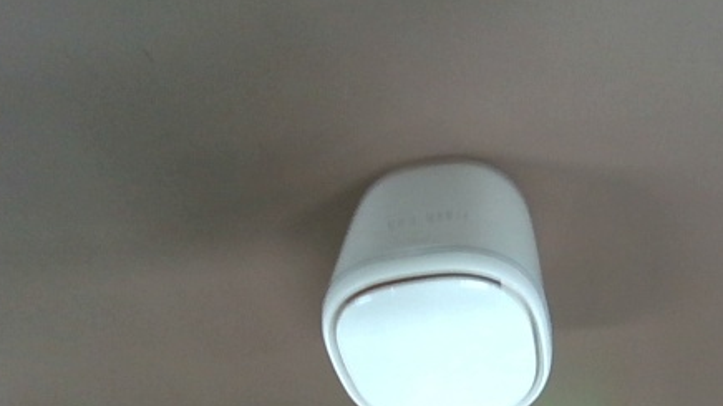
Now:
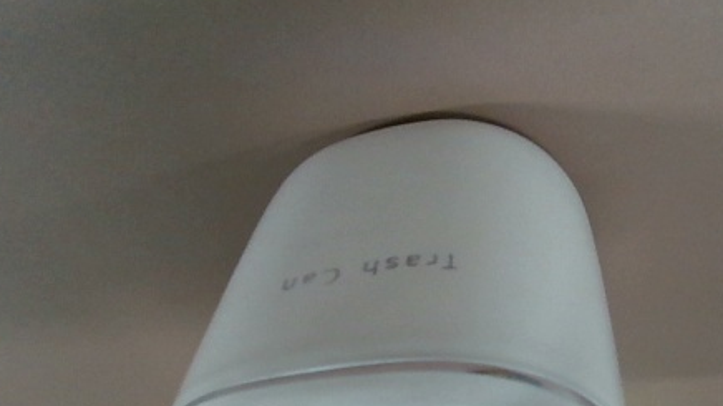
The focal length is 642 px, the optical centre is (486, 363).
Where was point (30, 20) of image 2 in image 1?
[250, 104]
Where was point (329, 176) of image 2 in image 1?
[394, 185]
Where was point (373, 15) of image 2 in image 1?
[422, 108]
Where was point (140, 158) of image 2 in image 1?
[285, 175]
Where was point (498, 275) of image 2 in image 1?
[482, 223]
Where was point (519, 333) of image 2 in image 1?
[492, 244]
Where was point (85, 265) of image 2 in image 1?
[233, 239]
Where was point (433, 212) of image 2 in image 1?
[451, 199]
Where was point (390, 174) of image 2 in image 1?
[427, 184]
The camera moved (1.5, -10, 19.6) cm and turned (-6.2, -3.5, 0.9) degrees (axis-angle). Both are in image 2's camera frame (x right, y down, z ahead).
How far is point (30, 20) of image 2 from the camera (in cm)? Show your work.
Match in image 1: (250, 104)
Lens distortion: small
Corrected for the turn = (250, 104) rotated by (6.2, 3.5, -0.9) degrees = (278, 29)
Shift in x = 278 - 30 = 248 px
Pixels from centre = 278 - 486 = -208 px
Depth = (focal length * move right - pixels from centre * move ahead) / shift = (642 * 1.5 - (-208) * 19.6) / 248 = (963 - (-4076.8)) / 248 = 5039.8 / 248 = 20.3 cm
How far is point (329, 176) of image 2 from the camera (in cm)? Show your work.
Match in image 1: (394, 185)
Lens distortion: small
Corrected for the turn = (394, 185) rotated by (6.2, 3.5, -0.9) degrees = (428, 110)
Shift in x = 428 - 329 = 99 px
Pixels from centre = 428 - 486 = -58 px
Depth = (focal length * move right - pixels from centre * move ahead) / shift = (642 * 1.5 - (-58) * 19.6) / 99 = (963 - (-1136.8)) / 99 = 2099.8 / 99 = 21.2 cm
